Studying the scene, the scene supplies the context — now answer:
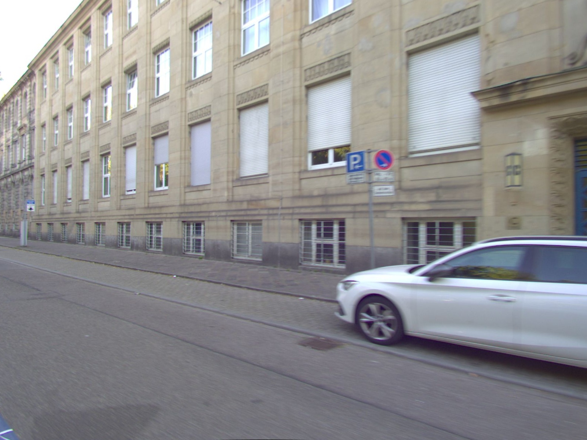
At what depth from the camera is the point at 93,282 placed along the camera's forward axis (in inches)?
395

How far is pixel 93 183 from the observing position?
22451 mm

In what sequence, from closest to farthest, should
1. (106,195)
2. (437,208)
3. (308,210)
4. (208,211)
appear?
(437,208) → (308,210) → (208,211) → (106,195)

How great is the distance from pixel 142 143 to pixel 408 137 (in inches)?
543

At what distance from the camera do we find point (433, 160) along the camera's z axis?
9.04m

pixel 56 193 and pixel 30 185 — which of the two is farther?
pixel 30 185

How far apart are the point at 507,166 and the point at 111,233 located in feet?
62.9

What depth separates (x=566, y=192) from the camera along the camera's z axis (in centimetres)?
741

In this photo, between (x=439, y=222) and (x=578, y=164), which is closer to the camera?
(x=578, y=164)

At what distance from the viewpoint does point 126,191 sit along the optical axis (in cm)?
2009

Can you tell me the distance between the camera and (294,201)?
11592 mm

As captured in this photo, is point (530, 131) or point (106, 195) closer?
point (530, 131)

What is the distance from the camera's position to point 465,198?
27.7ft

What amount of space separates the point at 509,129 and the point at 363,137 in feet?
11.3

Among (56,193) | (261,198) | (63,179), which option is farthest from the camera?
(56,193)

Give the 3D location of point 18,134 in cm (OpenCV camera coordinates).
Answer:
(-2858, -869, 3598)

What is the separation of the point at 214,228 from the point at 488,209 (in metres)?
9.40

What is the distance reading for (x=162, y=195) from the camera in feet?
56.0

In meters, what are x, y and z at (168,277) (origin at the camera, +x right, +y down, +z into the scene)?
(-3.71, 1.68, 10.66)

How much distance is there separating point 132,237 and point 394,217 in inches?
563

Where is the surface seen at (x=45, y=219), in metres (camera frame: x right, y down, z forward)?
(-20.50, -0.02, 28.76)

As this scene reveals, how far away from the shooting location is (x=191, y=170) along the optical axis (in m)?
15.9

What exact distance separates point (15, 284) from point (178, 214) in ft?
23.6
